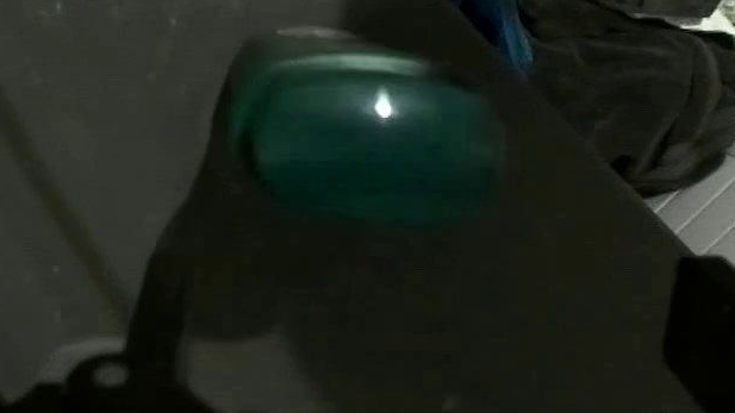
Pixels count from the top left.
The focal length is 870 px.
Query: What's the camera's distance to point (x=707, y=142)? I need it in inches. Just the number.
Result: 47.5
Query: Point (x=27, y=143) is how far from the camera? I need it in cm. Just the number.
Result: 26.1
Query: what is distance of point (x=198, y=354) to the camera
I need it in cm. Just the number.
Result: 28.7
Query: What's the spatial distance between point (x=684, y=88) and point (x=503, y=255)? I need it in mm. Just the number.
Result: 980
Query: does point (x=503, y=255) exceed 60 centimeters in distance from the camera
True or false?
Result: false
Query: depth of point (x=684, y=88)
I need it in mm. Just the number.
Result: 1184
